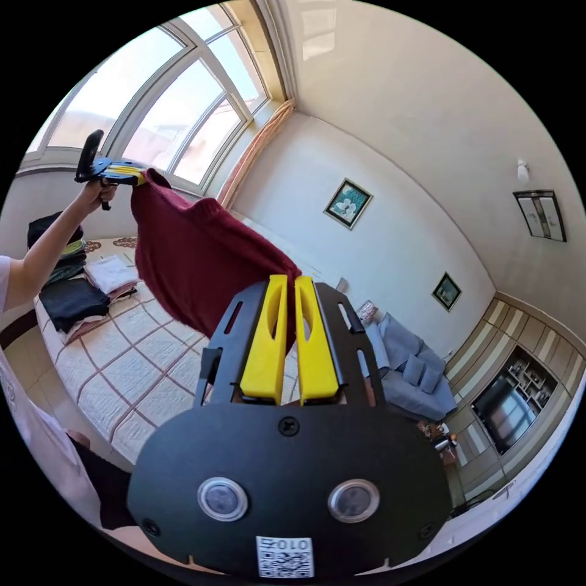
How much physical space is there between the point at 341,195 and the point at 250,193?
1410mm

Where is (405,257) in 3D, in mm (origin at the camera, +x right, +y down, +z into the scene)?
(1823, -672, 2375)

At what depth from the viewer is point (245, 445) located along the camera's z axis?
0.128ft

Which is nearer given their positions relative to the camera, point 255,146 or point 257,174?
point 255,146

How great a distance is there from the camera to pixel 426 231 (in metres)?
2.186

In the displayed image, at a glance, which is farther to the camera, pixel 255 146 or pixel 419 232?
pixel 419 232

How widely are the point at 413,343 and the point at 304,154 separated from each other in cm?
355.9

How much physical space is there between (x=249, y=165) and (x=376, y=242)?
2257 mm

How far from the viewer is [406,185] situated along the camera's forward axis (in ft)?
6.608

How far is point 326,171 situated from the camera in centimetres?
213.8

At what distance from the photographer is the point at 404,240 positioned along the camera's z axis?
230.1 centimetres

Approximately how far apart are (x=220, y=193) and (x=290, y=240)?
1.268m

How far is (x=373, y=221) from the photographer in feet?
7.519

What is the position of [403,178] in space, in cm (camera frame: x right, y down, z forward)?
(175.8, -191.7, 198.6)

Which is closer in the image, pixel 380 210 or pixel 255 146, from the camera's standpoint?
pixel 255 146

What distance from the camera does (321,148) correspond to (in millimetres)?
2005

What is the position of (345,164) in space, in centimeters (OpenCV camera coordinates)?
(80.3, -204.5, 206.3)

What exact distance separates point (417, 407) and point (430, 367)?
854 mm

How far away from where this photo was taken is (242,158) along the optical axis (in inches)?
74.00

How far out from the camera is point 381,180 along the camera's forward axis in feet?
6.770

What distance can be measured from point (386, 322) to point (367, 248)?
120.7 cm
